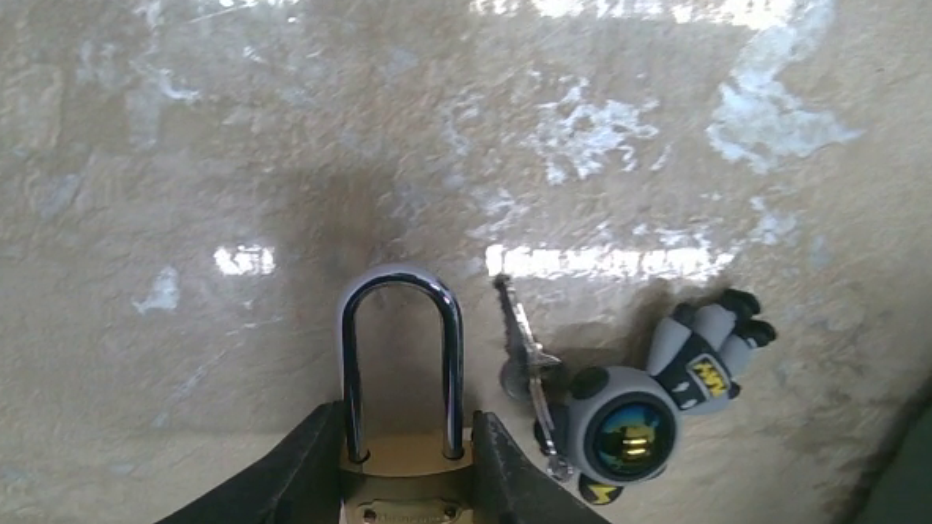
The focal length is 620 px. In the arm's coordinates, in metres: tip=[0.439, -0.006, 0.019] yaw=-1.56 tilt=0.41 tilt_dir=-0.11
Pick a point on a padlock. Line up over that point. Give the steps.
Padlock: pixel (406, 483)
Going straight down, the gripper lands at: (408, 420)
Offset right in the picture ≈ -0.001 m
Offset up in the picture ≈ -0.003 m
Picture right, in the arm's axes = (cos(yaw), sin(yaw)) = (cos(-1.56), sin(-1.56)) = (0.011, -1.000)
Picture up, in the arm's axes = (-sin(yaw), cos(yaw)) = (1.000, 0.011)
Move = offset right · picture right + offset up · picture up = -0.001 · (0.011, -1.000) + (-0.003) · (1.000, 0.011) = (-0.003, 0.001) m
New position = tip + move = (0.439, -0.006) + (-0.003, 0.001) = (0.436, -0.005) m
Length of the move = √((-0.003)² + 0.001²) = 0.003 m
Lined up already (within 0.02 m)? 0.003 < 0.02, so yes
